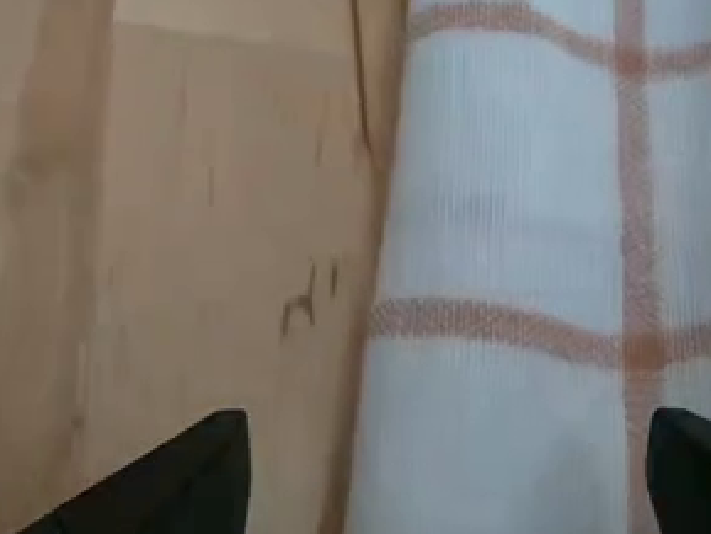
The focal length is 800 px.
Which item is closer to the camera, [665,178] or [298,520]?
[298,520]

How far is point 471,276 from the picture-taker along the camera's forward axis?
0.448ft

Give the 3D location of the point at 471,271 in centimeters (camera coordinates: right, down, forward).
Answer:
(2.0, 0.1, 13.7)

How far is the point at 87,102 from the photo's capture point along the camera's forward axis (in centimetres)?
13.9

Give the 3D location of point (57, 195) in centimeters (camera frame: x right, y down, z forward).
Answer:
(-4.8, -1.1, 13.1)

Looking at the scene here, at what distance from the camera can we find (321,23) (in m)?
0.159

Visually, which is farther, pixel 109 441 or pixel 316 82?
pixel 316 82

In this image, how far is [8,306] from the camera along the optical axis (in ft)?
0.402

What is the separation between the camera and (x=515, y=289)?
0.453ft

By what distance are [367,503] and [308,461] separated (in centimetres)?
1.2

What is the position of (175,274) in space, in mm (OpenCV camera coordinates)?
(-29, 1, 132)

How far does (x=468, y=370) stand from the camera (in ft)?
0.427

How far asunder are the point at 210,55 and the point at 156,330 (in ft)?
0.175

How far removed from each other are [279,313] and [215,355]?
1.3 centimetres

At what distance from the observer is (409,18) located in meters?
0.160

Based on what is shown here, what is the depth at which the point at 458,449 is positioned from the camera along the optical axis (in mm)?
125

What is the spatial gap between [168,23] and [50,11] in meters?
0.020

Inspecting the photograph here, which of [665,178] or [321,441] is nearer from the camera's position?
[321,441]

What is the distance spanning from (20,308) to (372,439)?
0.058 meters

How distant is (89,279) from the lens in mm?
128

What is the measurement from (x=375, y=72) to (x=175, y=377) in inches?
2.84
